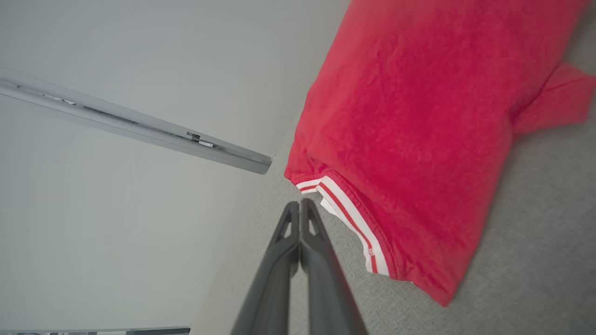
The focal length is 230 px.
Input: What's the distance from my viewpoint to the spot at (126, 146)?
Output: Roughly 0.608 metres
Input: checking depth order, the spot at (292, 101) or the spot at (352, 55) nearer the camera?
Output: The spot at (352, 55)
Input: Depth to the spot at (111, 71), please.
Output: Roughly 0.510 metres
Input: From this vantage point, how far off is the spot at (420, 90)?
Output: Roughly 0.161 metres
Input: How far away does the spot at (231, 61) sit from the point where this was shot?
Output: Roughly 0.558 metres
